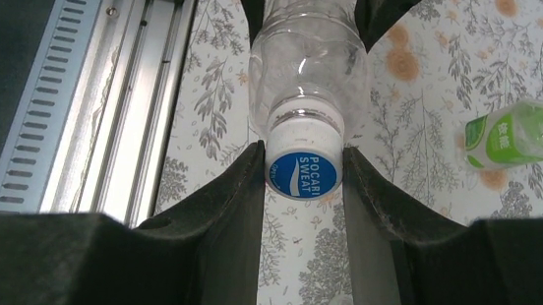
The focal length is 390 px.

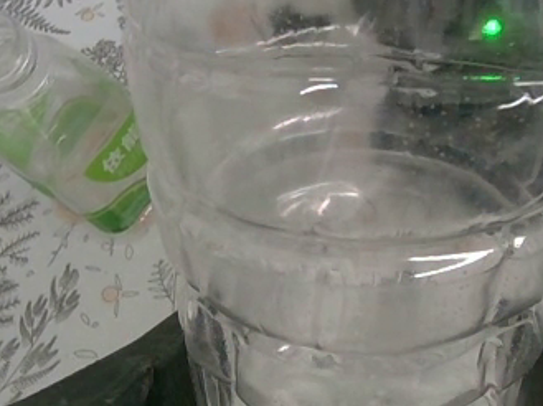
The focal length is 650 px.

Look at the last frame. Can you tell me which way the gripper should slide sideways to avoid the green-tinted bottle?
right

